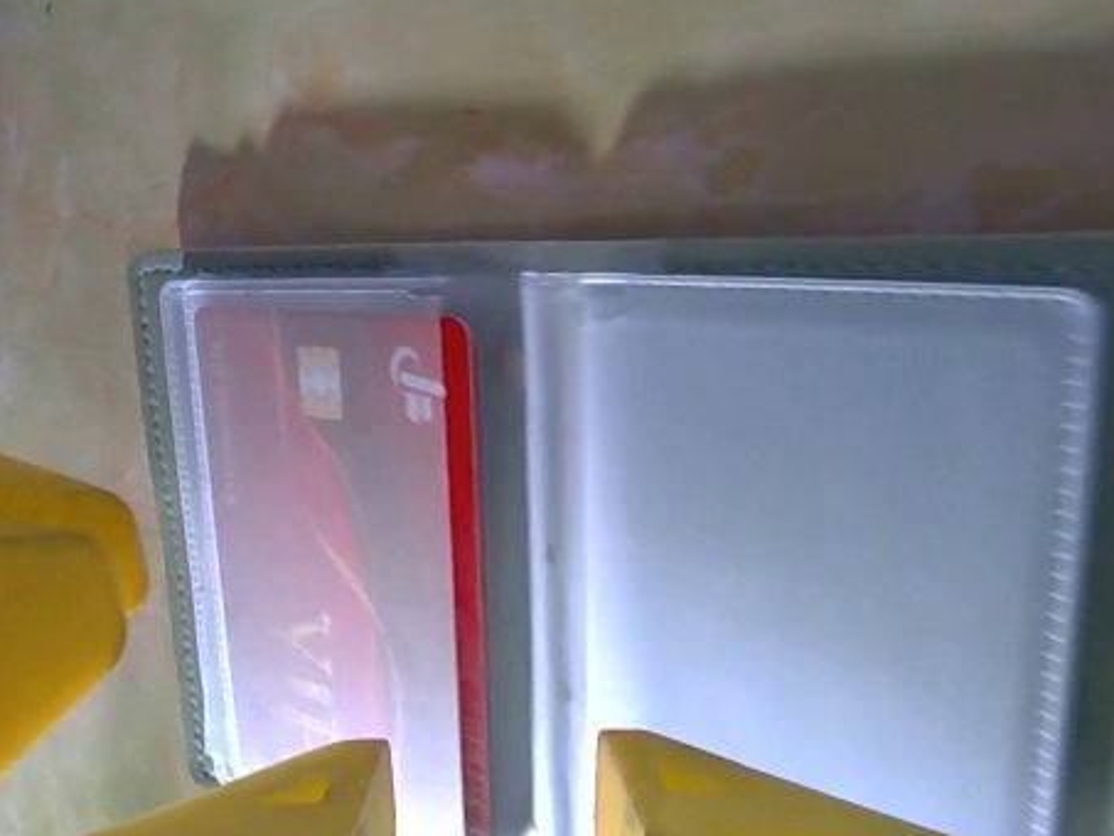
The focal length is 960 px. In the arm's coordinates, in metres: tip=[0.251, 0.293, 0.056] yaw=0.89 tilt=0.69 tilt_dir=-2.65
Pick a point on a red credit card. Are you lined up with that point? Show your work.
Red credit card: pixel (335, 411)
Where the gripper would land, going straight down: (657, 656)
Error right in the image: about -0.051 m
Error up in the image: about 0.027 m
Image right, in the arm's axes = (cos(yaw), sin(yaw)) = (cos(0.89), sin(0.89)) = (0.629, 0.777)
Image up, in the arm's axes = (-sin(yaw), cos(yaw)) = (-0.777, 0.629)
Move = error right * image right + error up * image up = -0.051 * (0.629, 0.777) + 0.027 * (-0.777, 0.629) = (-0.053, -0.023) m
New position = tip + move = (0.251, 0.293) + (-0.053, -0.023) = (0.198, 0.270) m
Length of the move = sqrt((-0.053)^2 + (-0.023)^2) = 0.058 m
Lined up (within 0.02 m)? 0.058 >= 0.02, so no
